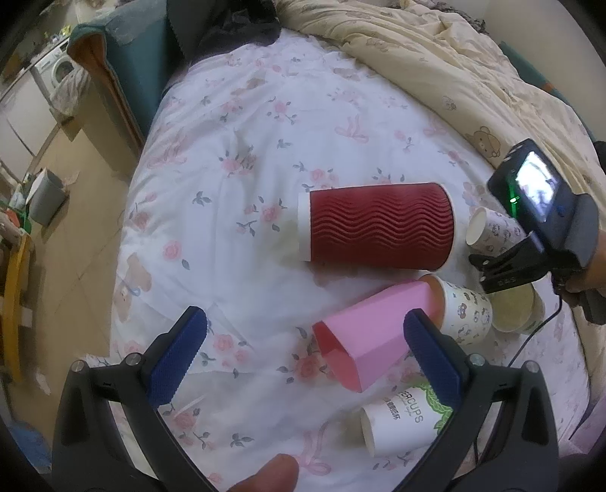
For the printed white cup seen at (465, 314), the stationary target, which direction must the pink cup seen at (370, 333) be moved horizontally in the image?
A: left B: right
B: right
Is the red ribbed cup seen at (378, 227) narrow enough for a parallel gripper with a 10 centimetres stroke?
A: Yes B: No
A: Yes
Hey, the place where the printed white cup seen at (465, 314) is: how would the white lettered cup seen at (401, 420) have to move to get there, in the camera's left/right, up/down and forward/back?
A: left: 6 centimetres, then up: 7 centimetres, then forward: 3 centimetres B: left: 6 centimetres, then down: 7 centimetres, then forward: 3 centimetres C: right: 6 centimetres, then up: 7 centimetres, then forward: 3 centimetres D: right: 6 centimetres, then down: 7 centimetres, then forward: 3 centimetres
C: right: 6 centimetres, then up: 7 centimetres, then forward: 3 centimetres
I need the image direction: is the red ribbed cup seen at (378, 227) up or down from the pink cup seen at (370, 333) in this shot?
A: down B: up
B: up
